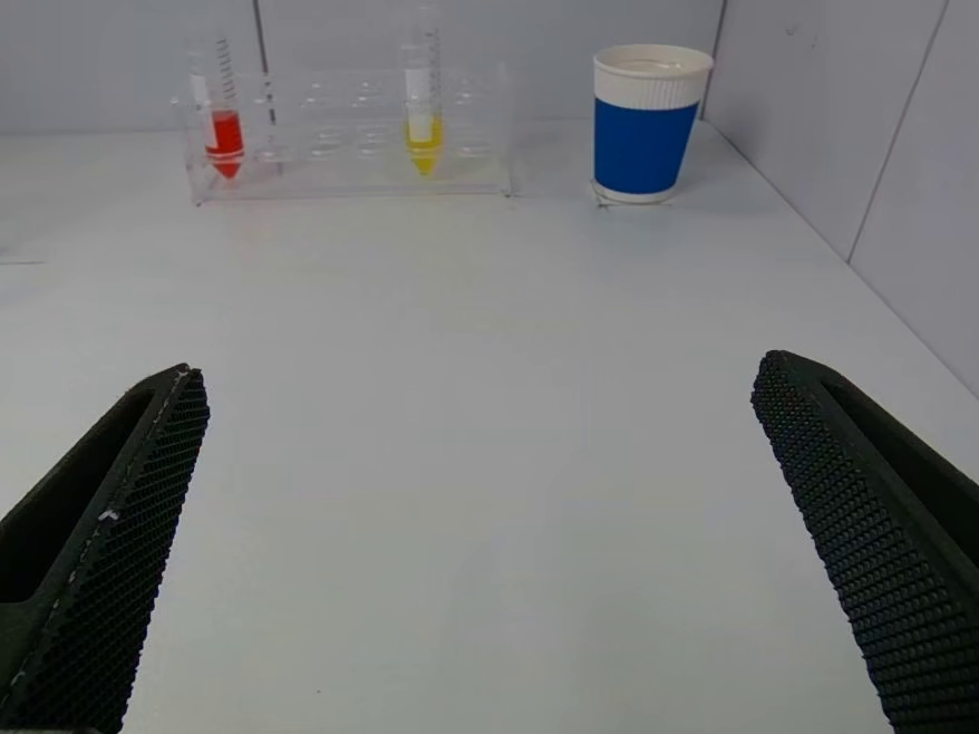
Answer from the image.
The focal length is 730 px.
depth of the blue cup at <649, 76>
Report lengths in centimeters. 45.4 cm
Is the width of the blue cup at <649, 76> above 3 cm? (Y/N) Y
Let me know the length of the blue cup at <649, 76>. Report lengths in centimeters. 11.0 cm
